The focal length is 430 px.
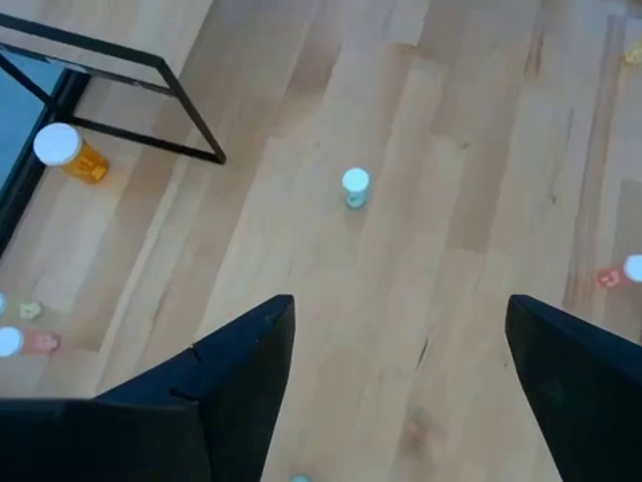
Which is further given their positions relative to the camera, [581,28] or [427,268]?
[581,28]

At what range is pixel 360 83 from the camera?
0.543 m

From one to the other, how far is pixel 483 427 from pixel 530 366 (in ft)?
1.307

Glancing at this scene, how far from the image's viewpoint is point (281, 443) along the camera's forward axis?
438 mm

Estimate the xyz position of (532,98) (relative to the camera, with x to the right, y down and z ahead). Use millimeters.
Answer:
(268, -180, 526)

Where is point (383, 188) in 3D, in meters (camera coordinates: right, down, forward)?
(0.073, -0.062, 0.505)

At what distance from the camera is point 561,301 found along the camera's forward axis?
0.458 m

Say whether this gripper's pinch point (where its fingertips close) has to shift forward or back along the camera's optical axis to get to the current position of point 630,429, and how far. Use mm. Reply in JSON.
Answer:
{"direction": "back", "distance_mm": 49}

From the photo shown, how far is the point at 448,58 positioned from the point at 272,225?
31.3cm

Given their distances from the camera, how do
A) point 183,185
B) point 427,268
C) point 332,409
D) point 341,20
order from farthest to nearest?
1. point 341,20
2. point 183,185
3. point 427,268
4. point 332,409

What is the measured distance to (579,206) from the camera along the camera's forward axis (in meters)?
0.486

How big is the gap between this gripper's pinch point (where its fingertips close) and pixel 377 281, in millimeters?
371

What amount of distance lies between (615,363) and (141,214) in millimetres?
515

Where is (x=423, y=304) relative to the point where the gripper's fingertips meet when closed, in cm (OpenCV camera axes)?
(9.3, 4.9, 35.8)

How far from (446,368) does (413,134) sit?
0.903 feet

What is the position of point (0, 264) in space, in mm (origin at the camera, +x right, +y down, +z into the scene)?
(-353, 26, 504)

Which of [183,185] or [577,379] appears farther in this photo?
[183,185]

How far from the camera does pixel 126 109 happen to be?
0.550 metres

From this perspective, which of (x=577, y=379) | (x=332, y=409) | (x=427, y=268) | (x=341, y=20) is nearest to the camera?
(x=577, y=379)

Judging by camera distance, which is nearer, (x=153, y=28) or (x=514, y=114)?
(x=153, y=28)

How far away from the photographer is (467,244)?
18.94 inches

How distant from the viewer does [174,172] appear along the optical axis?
52.4cm

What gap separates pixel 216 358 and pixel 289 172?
45.5cm

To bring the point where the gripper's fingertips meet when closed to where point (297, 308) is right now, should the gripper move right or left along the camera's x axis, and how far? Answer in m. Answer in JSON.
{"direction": "left", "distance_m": 0.044}

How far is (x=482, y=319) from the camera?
0.458 metres

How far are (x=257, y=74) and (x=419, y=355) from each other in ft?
1.287

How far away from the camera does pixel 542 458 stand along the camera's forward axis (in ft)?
1.369
